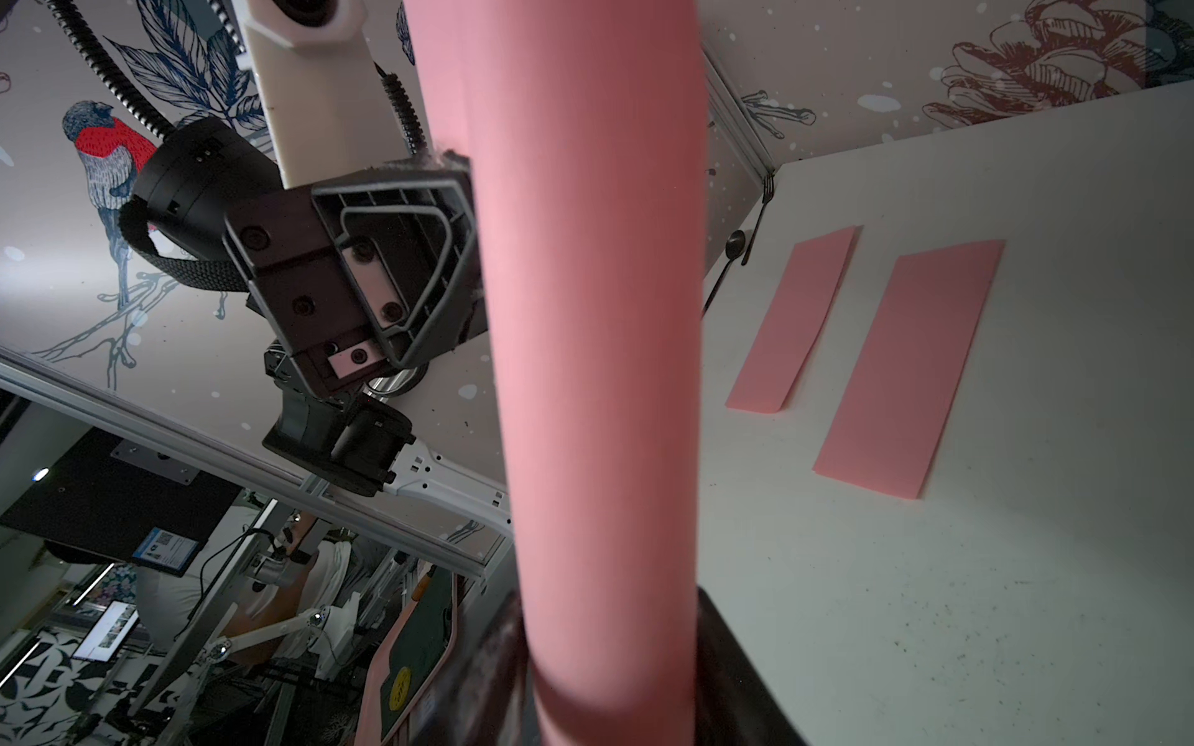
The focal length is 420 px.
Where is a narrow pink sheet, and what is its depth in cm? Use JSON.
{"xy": [889, 423], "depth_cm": 45.0}
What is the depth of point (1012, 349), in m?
0.404
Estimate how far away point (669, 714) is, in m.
0.073
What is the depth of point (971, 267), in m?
0.475
